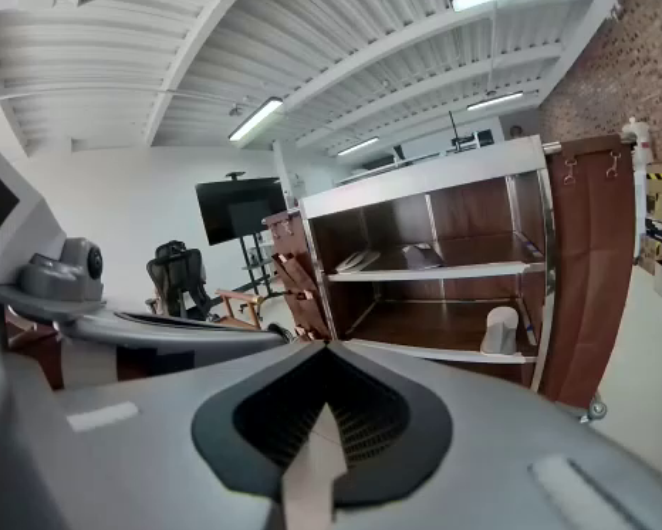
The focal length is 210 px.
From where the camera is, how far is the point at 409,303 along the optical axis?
1.06 meters

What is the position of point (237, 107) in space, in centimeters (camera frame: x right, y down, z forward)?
(-116.1, -191.0, 208.0)

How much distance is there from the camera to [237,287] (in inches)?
138.30

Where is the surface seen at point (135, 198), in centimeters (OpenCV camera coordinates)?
(-268.9, -82.8, 222.7)

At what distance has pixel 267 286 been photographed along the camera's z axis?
9.594 feet

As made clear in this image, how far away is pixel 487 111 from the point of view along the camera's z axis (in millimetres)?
3175

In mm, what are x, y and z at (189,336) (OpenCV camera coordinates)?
(-56, 30, 76)

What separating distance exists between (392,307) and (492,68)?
13.144 feet

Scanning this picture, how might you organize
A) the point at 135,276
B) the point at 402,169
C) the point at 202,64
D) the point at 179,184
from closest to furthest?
1. the point at 402,169
2. the point at 202,64
3. the point at 135,276
4. the point at 179,184

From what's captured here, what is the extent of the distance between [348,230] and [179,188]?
10.167ft

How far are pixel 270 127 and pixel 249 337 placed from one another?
4.32m

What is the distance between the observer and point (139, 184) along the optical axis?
7.407 ft

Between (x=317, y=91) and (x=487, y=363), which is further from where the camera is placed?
(x=317, y=91)

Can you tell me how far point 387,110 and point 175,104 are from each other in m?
3.73

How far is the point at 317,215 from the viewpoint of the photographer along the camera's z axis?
0.74 m

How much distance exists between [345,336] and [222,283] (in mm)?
2980

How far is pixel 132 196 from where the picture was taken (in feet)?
7.20

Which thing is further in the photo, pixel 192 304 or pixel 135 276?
pixel 135 276

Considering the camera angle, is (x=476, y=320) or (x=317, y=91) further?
(x=317, y=91)

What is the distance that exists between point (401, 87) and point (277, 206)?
2.99 meters

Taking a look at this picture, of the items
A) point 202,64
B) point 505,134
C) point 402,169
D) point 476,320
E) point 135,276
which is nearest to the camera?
point 402,169

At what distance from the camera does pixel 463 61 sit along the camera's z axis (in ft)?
6.93

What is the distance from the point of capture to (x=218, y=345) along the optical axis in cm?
8.3
